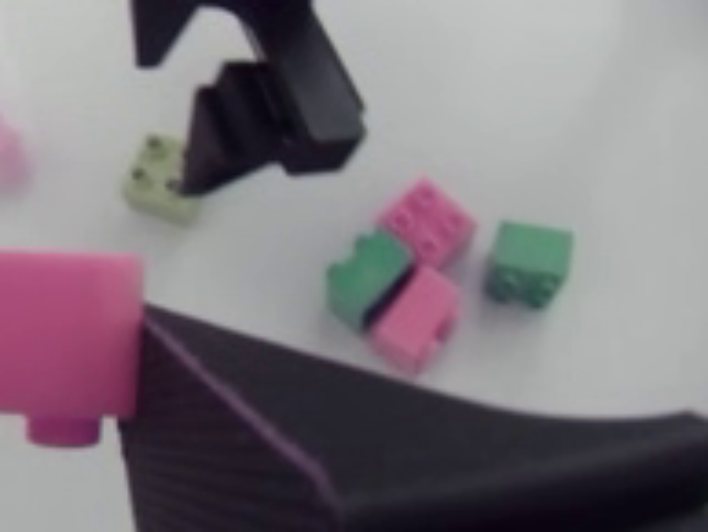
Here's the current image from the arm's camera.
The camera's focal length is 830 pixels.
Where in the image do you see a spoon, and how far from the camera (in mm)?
I can't find the spoon in this picture.
Find a red brick. Give the pixel, then the depth in mm.
(5,346), 92 mm
